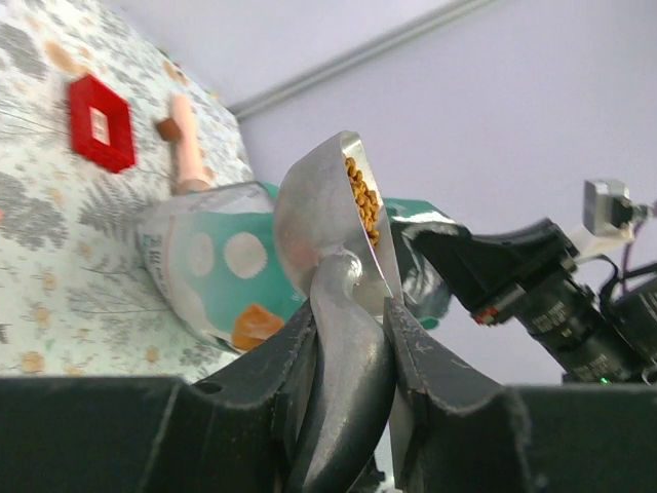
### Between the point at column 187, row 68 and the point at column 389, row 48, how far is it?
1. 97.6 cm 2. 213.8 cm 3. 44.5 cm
3

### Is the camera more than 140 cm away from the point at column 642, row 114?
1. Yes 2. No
2

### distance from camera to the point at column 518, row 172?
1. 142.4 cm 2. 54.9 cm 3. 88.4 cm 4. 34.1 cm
3

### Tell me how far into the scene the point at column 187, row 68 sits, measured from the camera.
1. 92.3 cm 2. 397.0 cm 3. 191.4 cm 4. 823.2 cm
1

